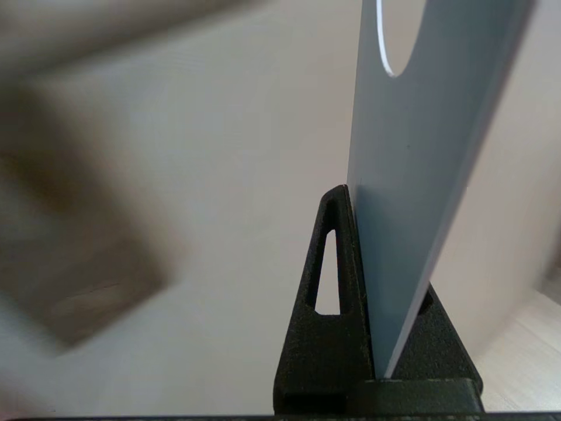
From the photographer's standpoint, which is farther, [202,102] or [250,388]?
[250,388]

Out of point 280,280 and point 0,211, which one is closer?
point 0,211

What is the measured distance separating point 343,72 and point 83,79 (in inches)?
7.57

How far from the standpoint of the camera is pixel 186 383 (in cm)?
39.3

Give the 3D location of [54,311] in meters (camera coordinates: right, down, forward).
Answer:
(-0.160, 0.072, 0.287)

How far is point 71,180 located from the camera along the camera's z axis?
24.7 cm

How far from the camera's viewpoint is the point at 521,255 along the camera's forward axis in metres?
0.776

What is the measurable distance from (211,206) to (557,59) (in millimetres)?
521

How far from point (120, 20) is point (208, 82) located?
0.062m

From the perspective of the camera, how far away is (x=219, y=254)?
1.117ft

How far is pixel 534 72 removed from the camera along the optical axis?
18.84 inches

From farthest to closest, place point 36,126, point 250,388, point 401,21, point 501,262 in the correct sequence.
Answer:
1. point 501,262
2. point 250,388
3. point 401,21
4. point 36,126

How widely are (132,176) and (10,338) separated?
0.146 meters

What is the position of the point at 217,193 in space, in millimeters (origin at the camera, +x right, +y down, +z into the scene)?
(-49, -13, 310)

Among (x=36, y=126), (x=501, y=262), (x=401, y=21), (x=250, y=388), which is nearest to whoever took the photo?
(x=36, y=126)

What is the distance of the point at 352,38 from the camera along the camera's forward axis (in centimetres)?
30.6

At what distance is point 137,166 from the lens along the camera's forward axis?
26.7 cm

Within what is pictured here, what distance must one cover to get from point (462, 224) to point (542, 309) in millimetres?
638

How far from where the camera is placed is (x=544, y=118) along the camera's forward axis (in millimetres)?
553

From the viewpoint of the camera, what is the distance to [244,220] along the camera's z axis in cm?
33.7

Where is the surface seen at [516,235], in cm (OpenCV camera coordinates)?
(46.0, 4.8, 69.8)

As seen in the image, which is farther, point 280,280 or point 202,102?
point 280,280

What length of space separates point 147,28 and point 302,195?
7.24 inches
